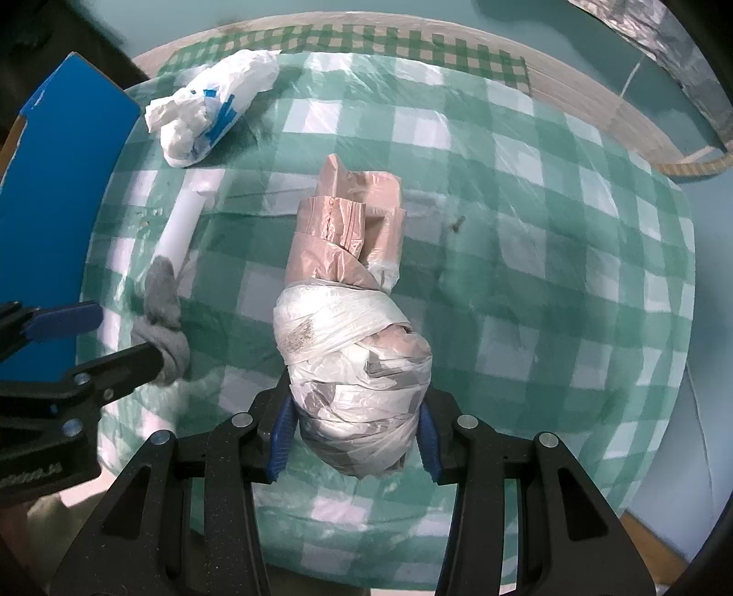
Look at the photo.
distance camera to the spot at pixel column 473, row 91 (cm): 14.3
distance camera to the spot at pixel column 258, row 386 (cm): 14.6
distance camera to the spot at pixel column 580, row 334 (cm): 13.0
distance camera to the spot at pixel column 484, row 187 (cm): 14.1
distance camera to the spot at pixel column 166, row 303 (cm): 12.8
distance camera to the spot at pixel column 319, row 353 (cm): 8.4
